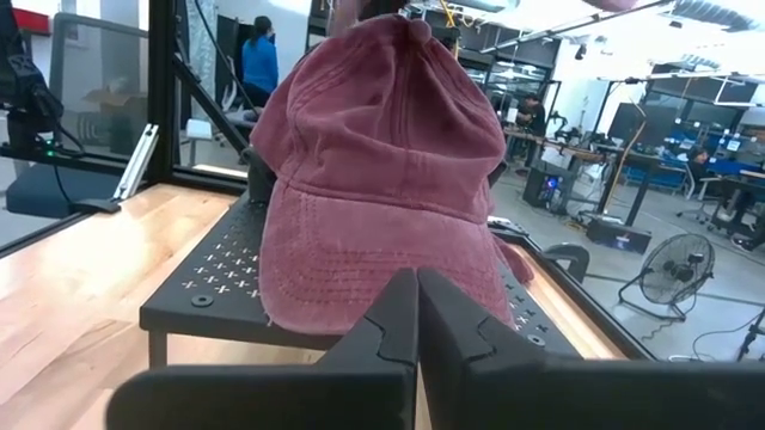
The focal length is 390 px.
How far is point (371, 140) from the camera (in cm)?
21.0
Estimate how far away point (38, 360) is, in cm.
29.6
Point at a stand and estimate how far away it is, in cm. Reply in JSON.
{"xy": [756, 330], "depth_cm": 250.8}
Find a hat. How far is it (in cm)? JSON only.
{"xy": [378, 139], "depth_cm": 22.4}
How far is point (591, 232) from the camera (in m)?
4.153
